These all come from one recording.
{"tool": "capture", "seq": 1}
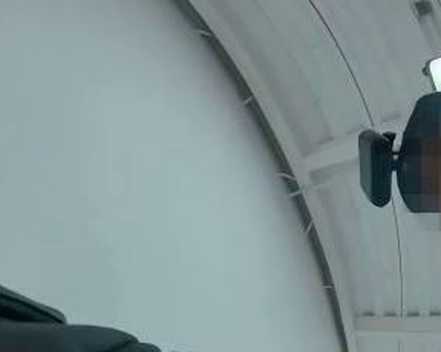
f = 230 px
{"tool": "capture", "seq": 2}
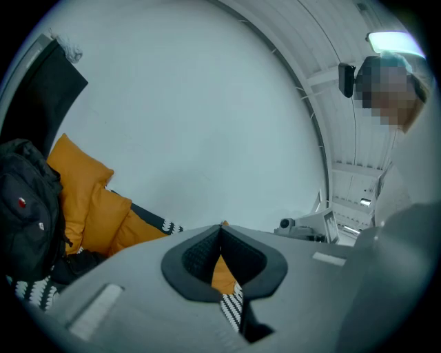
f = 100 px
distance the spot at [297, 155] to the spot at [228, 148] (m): 1.10
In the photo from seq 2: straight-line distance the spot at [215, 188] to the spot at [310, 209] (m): 2.45
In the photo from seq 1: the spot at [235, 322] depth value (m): 1.02
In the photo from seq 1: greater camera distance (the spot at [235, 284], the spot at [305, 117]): spot at [305, 117]
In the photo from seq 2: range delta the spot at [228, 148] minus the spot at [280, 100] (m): -0.18
